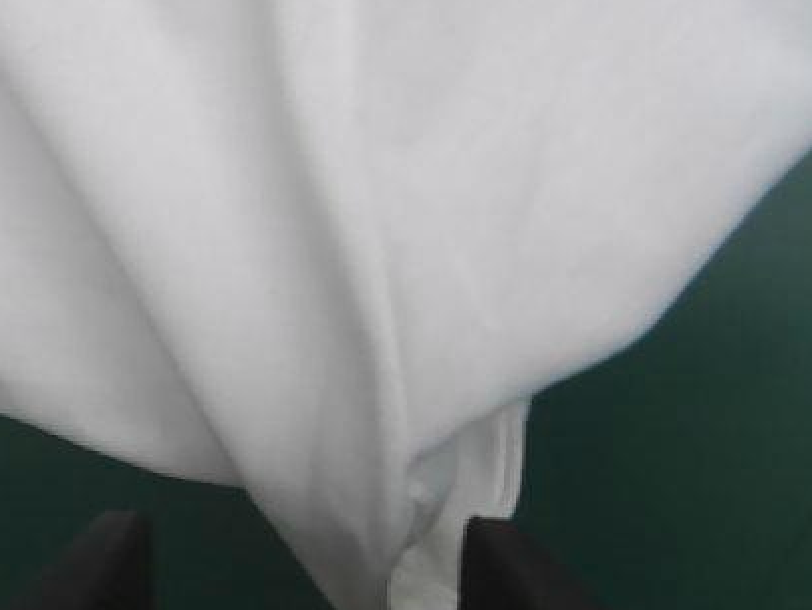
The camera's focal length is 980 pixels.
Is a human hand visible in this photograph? No, none is visible.
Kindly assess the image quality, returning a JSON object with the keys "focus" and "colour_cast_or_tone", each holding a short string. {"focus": "soft, with little fine detail", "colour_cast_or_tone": "muted and slightly cool"}
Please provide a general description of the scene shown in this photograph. A piece of white fabric hangs in loose folds that gather towards the bottom of the view, where a hemmed or seamed edge is visible. Behind it is a plain dark green background. Two dark gripper fingers appear at the lower edge of the photograph.
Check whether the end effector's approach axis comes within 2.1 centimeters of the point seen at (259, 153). No
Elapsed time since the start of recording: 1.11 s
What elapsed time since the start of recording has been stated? 1.11 s
